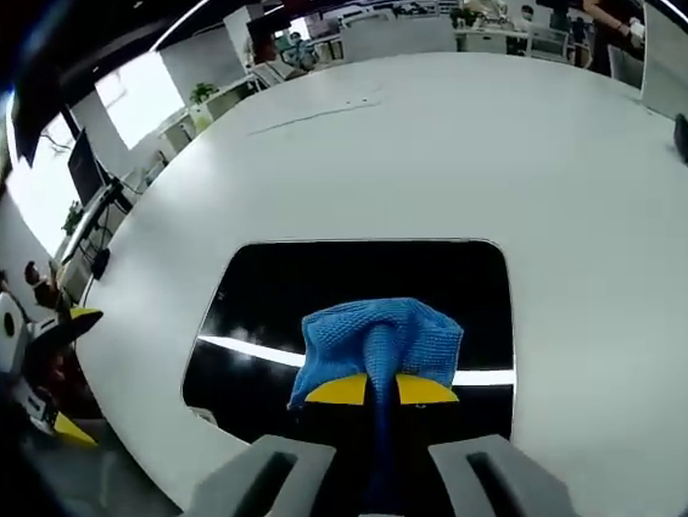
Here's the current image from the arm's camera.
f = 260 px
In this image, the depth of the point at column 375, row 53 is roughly 787 millimeters.
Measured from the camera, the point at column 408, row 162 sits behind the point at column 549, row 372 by 150 millimeters.
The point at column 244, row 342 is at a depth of 170 millimeters.
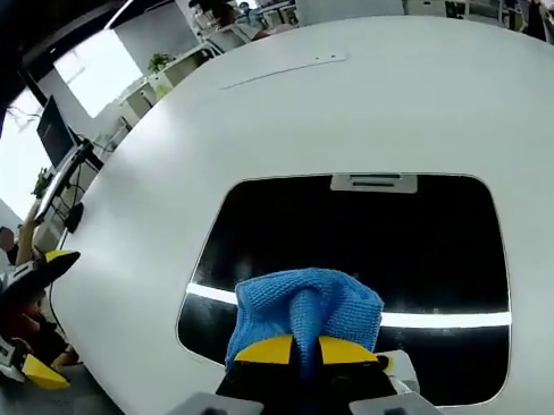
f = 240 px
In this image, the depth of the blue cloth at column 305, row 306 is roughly 102 millimeters.
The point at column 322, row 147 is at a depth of 229 millimeters.
